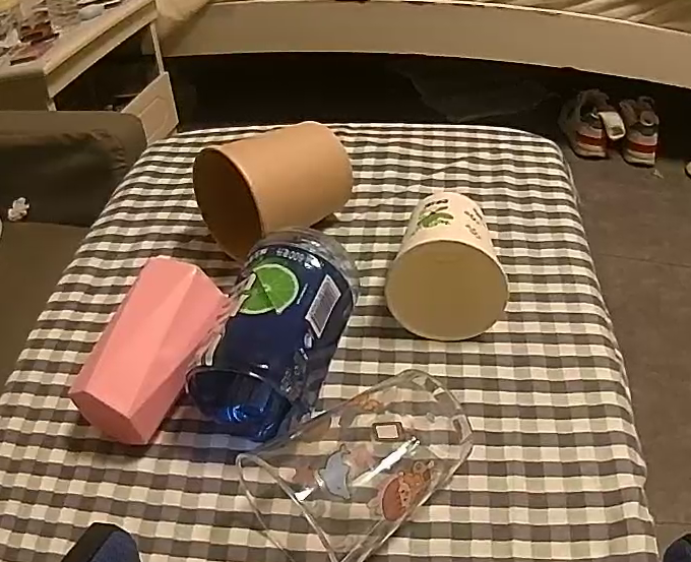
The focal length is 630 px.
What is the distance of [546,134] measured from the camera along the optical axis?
1594mm

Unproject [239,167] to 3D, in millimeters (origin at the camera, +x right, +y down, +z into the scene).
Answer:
(-69, -74, 396)

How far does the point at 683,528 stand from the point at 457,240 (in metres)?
0.70

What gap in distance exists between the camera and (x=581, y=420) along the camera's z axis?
1.078 ft

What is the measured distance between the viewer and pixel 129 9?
3.982 ft

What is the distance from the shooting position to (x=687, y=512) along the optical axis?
0.78 metres

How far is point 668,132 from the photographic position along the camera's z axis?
1525mm

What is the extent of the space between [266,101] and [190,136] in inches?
49.58

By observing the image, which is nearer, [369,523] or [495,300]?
[369,523]

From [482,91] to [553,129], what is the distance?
0.23 m

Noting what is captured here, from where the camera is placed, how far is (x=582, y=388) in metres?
0.35

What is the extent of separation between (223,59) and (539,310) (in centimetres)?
167.3

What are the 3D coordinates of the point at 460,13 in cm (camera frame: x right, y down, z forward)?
(24.8, -61.3, 131.7)

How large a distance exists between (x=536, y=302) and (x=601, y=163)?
48.61 inches

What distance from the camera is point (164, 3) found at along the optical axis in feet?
4.65

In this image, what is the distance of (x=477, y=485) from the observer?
1.006ft

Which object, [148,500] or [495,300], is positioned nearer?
[148,500]

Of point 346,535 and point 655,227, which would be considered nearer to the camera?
point 346,535

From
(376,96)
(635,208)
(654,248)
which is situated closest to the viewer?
(654,248)

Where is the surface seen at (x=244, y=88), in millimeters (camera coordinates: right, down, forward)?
(-317, -596, 1863)

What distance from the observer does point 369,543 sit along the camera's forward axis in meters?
0.28

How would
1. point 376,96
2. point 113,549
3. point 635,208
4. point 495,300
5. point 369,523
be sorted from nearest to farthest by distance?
point 113,549 → point 369,523 → point 495,300 → point 635,208 → point 376,96

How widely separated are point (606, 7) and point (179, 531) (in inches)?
53.67
